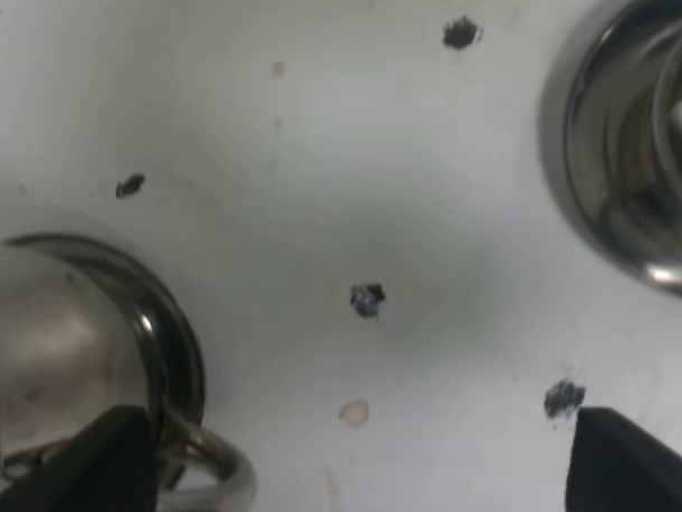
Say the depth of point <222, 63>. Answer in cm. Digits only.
23.9
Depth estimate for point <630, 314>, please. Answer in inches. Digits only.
8.4
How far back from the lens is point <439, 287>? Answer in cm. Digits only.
22.4
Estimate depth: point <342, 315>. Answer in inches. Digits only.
9.0
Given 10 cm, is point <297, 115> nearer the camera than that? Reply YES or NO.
NO
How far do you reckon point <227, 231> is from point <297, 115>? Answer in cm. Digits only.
4.7
